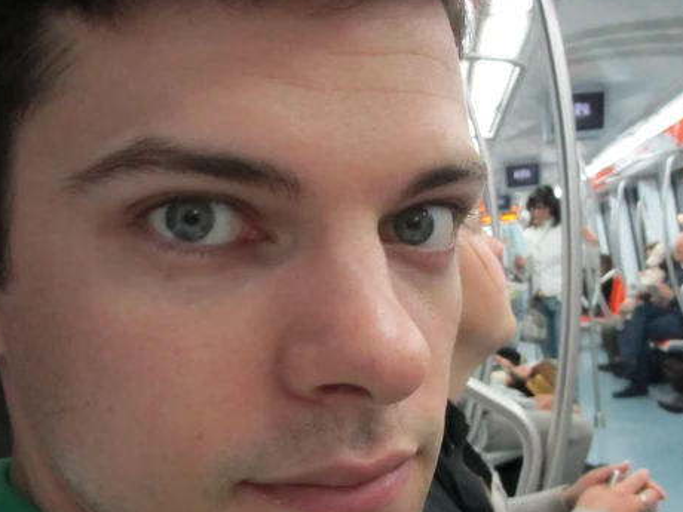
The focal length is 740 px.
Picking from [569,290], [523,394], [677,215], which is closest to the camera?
[569,290]

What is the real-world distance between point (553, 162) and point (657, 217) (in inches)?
63.4

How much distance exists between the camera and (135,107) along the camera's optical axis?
0.46 metres

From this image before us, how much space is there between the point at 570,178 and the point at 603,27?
3580 mm

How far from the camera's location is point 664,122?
24.1ft

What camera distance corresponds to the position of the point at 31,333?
48cm

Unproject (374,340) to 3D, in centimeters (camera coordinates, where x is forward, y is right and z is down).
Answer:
(45, 2, 5)

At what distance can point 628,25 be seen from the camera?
4502mm

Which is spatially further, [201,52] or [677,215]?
[677,215]

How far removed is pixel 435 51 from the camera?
21.7 inches

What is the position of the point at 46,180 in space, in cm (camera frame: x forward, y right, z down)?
(48, -18, -5)

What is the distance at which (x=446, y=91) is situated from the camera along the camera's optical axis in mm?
546

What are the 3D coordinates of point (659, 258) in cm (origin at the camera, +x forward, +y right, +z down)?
(675, 300, 2)

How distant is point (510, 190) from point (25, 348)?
10476mm

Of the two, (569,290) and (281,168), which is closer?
(281,168)

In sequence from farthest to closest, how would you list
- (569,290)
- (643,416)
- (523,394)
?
(643,416) > (523,394) > (569,290)

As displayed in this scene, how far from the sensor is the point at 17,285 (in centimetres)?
50

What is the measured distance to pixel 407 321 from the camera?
47cm

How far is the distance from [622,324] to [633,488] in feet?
18.6

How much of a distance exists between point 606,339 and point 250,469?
25.6 feet

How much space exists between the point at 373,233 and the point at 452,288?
127 mm

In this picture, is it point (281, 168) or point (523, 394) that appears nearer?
point (281, 168)

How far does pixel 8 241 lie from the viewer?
504 millimetres
